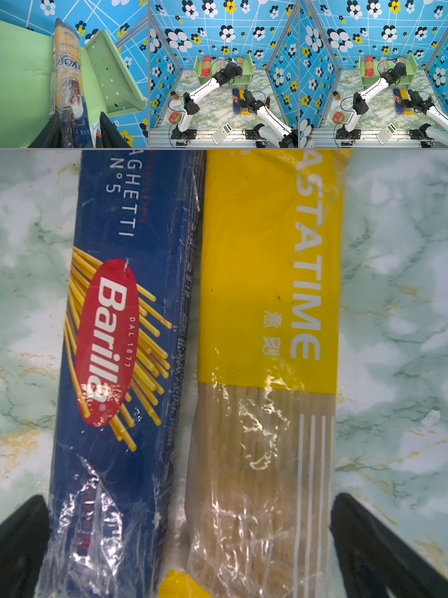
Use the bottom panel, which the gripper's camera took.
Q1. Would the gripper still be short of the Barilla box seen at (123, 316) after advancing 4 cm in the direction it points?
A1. Yes.

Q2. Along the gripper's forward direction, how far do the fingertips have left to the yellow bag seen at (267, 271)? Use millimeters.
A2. 93 mm.

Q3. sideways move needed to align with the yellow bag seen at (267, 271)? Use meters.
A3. 0.04 m right.

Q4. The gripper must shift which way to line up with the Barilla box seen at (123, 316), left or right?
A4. Left.

